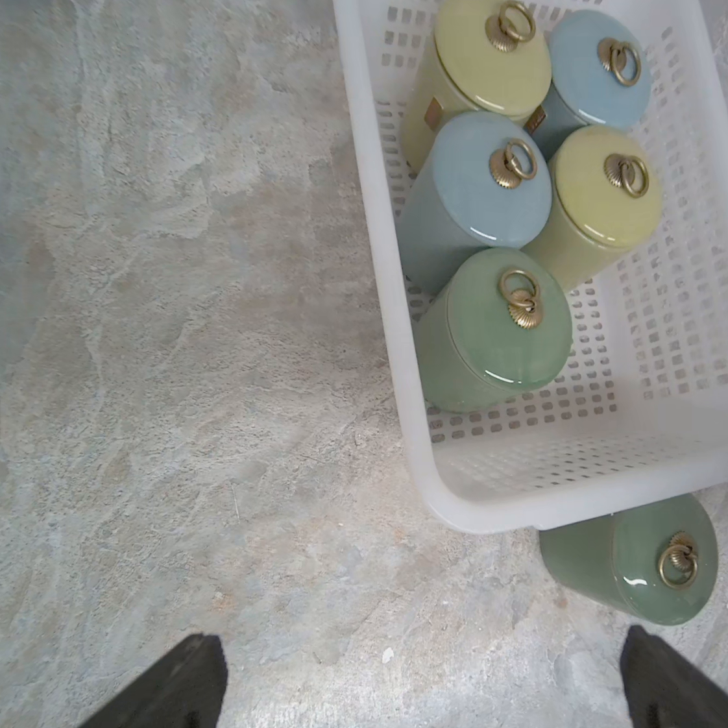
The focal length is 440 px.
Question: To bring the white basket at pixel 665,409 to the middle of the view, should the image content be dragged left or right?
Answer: Left

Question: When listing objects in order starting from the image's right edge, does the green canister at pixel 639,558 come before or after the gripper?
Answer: Before

